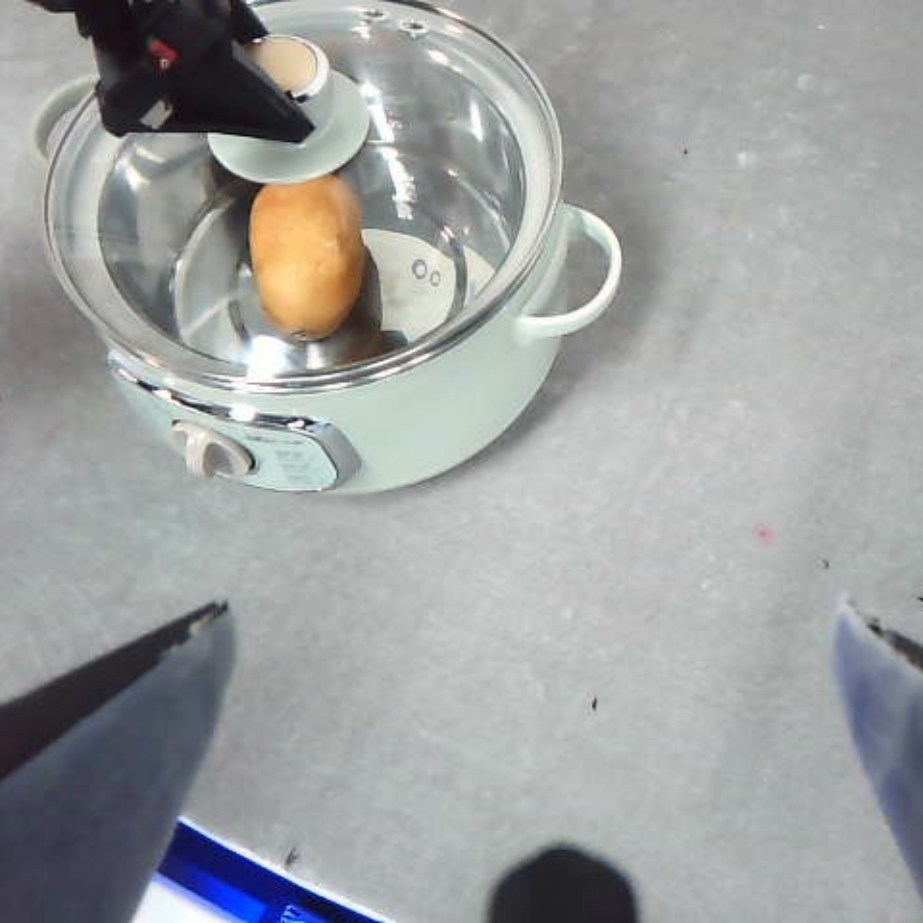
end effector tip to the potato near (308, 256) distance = 34.5 centimetres
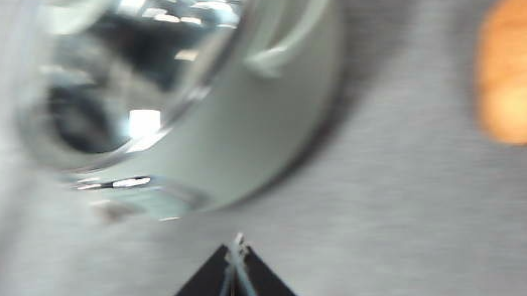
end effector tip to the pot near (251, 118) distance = 16.5 centimetres
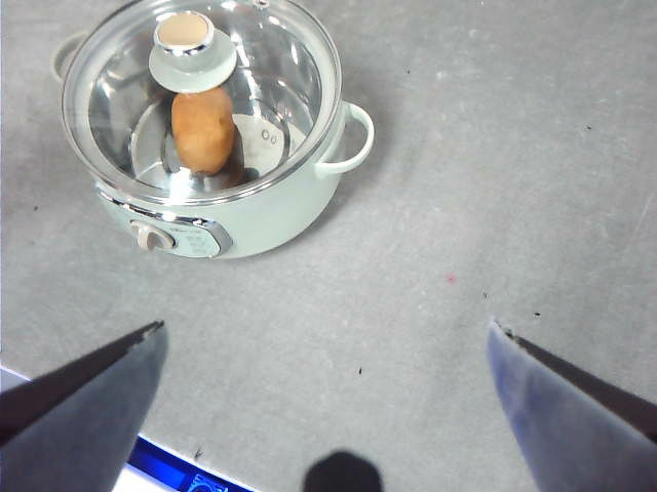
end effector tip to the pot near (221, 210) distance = 26.0 centimetres
